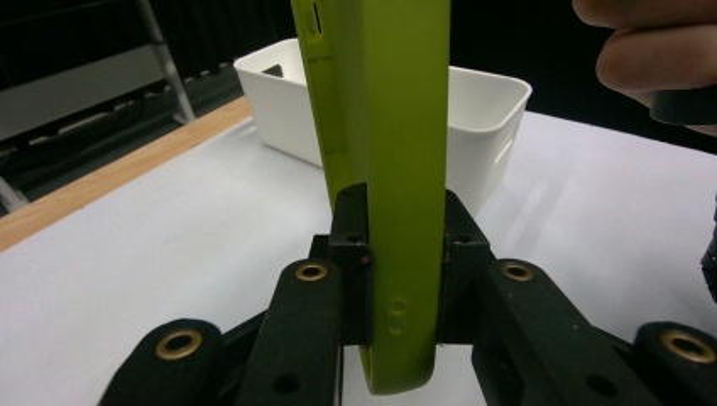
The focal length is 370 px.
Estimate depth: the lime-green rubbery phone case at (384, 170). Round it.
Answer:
7 cm
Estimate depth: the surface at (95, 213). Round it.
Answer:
35 cm
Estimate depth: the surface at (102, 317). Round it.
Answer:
27 cm
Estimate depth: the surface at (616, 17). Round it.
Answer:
12 cm
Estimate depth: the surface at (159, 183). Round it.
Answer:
38 cm
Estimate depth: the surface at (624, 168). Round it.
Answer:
36 cm
